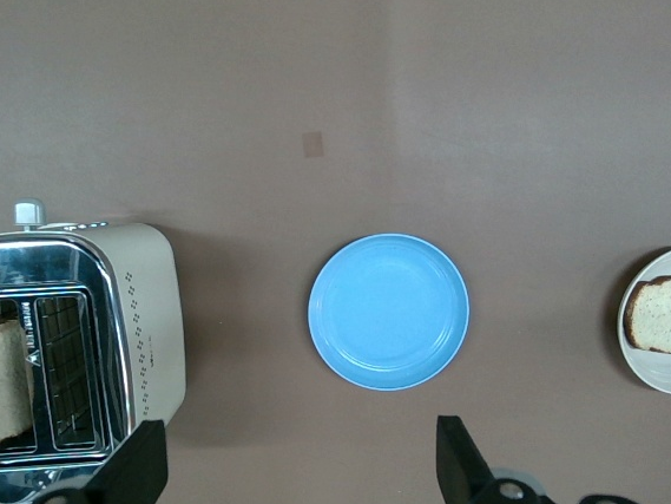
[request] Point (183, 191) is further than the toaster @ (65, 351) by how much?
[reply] 0.135 m
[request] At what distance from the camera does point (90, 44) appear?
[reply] 0.532 m
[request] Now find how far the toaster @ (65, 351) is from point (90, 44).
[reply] 0.355 m
